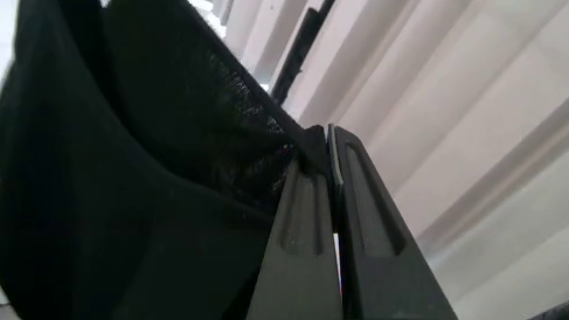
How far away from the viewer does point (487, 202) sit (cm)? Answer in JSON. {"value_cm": 109.4}
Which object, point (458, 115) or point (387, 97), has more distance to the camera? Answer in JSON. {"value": "point (387, 97)"}
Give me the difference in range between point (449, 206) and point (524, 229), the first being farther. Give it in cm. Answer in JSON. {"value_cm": 15.7}
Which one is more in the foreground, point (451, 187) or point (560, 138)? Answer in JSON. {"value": "point (560, 138)"}
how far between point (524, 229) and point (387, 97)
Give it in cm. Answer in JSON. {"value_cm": 57.7}
